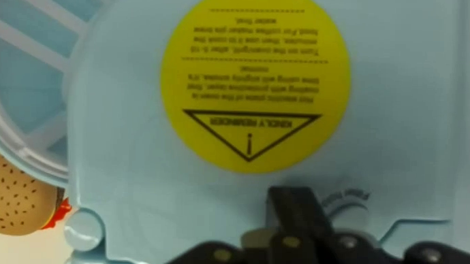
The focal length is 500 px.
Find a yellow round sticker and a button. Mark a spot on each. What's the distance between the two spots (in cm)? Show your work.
Yellow round sticker: pixel (254, 77), depth: about 17.3 cm
Button: pixel (349, 217), depth: about 17.3 cm
Difference in the image plane: about 5.9 cm
Depth difference = 17.3 - 17.3 = 0.0 cm
Distance = sqrt(difference in the image plane^2 + depth difference^2) = sqrt(5.9^2 + 0.0^2) = 5.9 cm
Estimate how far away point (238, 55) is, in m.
0.173
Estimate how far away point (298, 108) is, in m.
0.172
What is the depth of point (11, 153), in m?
0.202
